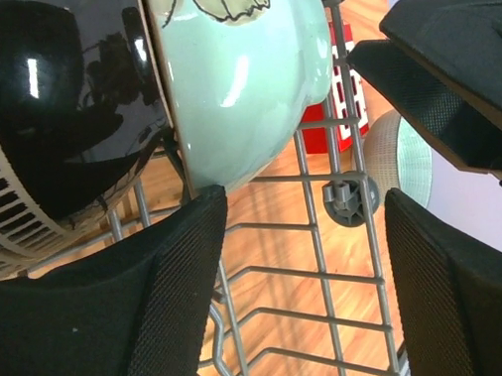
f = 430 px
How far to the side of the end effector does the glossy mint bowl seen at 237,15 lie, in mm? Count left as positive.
20

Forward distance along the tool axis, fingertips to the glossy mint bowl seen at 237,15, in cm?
2.8

